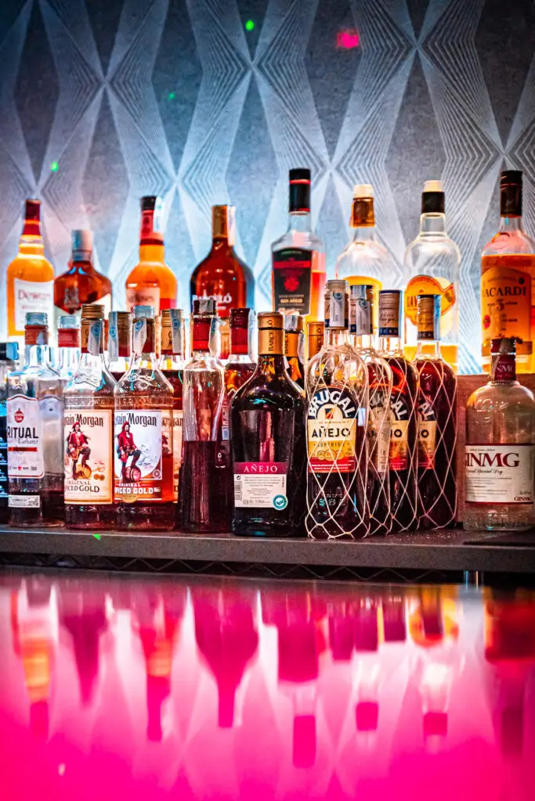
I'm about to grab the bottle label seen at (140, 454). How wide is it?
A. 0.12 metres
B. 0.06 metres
B.
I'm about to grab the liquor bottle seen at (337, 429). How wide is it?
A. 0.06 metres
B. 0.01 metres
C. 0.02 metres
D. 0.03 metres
A.
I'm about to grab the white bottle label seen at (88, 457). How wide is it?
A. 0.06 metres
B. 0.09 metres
A.
